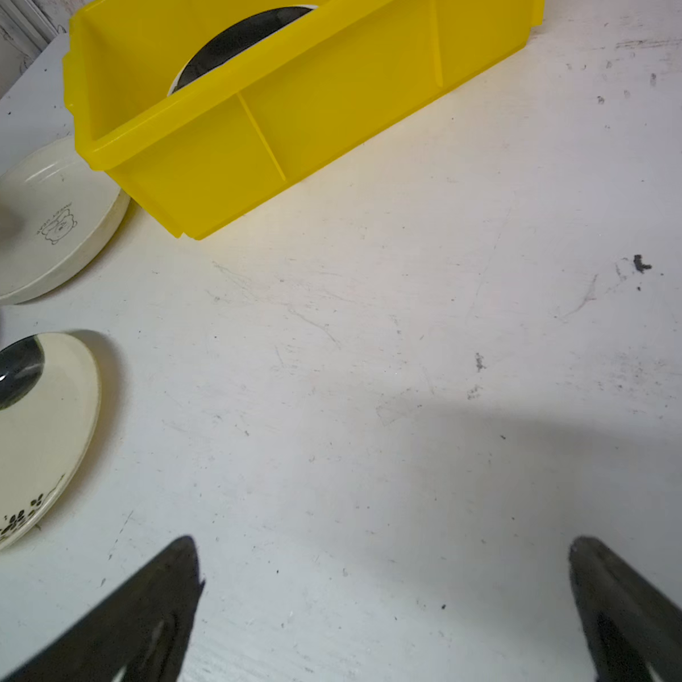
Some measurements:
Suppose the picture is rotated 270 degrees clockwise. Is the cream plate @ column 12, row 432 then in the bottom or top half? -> bottom
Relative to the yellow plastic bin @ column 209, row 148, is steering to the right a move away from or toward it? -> away from
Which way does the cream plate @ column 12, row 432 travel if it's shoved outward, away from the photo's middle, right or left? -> left
